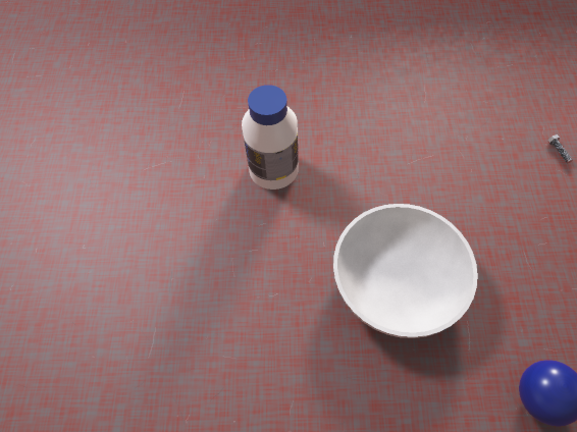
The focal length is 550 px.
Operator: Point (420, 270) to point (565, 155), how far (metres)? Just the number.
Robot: 0.18
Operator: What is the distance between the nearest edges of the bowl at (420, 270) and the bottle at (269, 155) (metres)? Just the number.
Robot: 0.08
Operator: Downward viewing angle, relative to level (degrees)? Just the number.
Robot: 62
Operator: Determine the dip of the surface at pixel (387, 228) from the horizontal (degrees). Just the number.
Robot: 48
